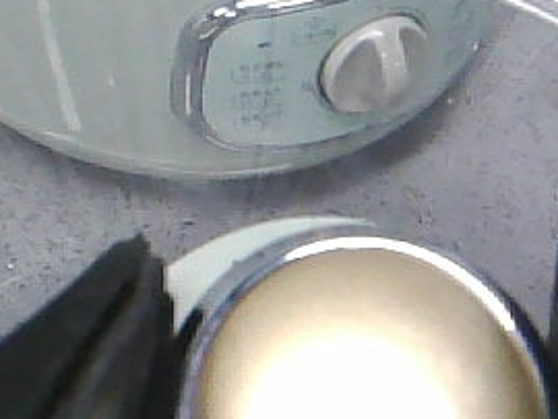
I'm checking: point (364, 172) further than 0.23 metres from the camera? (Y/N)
Y
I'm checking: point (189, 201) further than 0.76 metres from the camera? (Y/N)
N
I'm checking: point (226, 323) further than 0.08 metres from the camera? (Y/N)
Y
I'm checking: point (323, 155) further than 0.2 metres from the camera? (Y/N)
Y
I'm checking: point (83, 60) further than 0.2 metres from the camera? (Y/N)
Y
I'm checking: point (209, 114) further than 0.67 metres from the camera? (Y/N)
N
